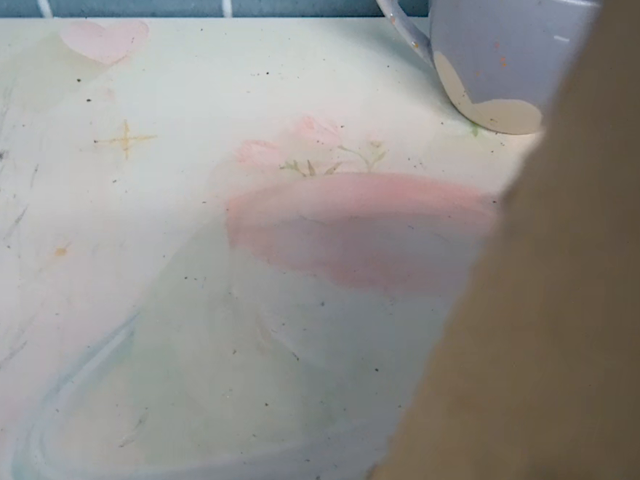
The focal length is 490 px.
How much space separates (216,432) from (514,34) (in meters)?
0.21

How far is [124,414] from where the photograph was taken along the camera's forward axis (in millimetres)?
176

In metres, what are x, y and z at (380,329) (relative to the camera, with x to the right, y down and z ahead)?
(0.026, 0.037, 0.208)

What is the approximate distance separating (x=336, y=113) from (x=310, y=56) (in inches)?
2.24

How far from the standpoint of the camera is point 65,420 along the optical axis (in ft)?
0.57

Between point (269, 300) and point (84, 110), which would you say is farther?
point (84, 110)

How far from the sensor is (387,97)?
319 mm

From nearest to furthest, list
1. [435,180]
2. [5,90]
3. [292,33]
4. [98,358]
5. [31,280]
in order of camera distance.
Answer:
[98,358]
[31,280]
[435,180]
[5,90]
[292,33]

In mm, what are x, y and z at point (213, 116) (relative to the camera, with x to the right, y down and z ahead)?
(-60, -62, 295)

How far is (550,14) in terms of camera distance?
23.2 centimetres

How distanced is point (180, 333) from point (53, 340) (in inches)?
1.96

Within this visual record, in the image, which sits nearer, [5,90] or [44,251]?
[44,251]

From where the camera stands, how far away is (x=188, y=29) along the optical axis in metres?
0.35

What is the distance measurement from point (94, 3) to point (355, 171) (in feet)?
0.80

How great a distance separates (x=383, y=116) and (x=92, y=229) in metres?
0.17

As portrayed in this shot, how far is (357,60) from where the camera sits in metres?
0.34

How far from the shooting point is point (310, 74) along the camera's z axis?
0.33 m

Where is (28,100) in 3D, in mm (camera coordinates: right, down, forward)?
(-162, -69, 294)

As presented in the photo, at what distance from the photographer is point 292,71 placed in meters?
0.33

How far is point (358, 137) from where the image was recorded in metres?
0.29

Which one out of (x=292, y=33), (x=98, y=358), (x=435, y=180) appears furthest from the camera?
(x=292, y=33)

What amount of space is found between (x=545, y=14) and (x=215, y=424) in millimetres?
215

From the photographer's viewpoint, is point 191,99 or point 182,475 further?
point 191,99
